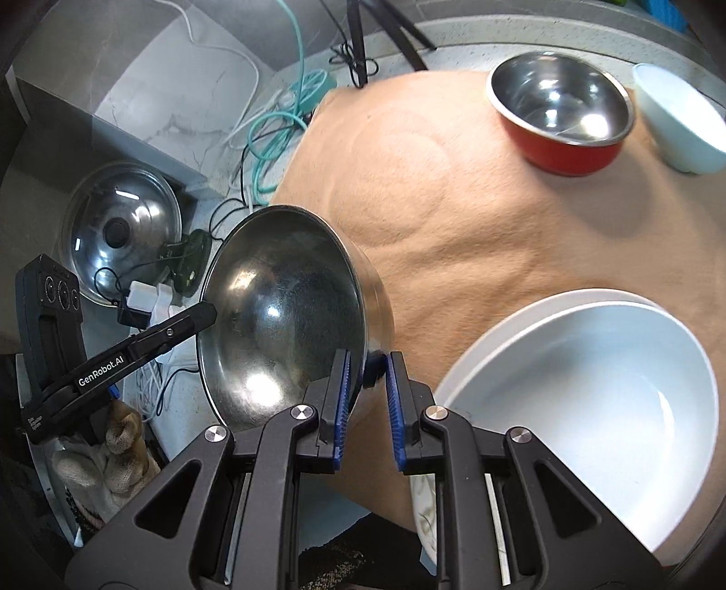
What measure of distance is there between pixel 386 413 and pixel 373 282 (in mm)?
111

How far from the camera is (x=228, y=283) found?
0.184 m

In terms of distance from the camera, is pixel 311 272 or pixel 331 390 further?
pixel 311 272

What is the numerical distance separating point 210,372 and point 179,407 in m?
0.349

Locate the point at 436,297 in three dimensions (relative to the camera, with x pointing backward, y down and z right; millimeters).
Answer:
(-190, 7, 50)

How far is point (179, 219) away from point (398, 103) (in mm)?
495

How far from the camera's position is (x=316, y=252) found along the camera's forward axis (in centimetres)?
16.2

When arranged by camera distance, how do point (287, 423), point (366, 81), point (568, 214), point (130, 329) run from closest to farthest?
1. point (287, 423)
2. point (568, 214)
3. point (366, 81)
4. point (130, 329)

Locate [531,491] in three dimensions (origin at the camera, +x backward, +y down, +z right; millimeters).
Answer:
(-43, 47, 38)

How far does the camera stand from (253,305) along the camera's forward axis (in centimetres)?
18.4

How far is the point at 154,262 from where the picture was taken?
46.4 cm

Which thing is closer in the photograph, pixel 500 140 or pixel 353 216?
pixel 500 140

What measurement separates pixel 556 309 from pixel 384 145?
0.213 metres

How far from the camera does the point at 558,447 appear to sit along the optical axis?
11.8 cm

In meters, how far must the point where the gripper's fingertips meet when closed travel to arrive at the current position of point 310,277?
0.067

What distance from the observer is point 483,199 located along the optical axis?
18.6cm

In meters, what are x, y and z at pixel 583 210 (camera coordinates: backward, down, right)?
(-0.145, -0.054, 0.152)

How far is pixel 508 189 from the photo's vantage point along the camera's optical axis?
0.177 metres

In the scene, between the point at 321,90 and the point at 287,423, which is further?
the point at 321,90

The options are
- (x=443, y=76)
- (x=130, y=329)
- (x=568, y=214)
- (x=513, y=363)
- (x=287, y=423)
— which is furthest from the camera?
(x=130, y=329)

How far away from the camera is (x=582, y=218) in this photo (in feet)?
0.475

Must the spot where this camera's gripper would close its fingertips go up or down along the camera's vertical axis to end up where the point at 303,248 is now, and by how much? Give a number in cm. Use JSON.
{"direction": "up", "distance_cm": 6.0}

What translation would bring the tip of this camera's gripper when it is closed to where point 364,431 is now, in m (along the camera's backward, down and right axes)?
(-0.064, 0.073, -0.001)

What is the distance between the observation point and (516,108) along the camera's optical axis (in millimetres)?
156

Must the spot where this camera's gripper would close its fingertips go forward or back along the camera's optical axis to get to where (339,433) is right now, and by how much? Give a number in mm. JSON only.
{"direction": "back", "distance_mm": 57}

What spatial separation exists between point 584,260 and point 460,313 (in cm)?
9.4

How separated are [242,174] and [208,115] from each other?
5.55 inches
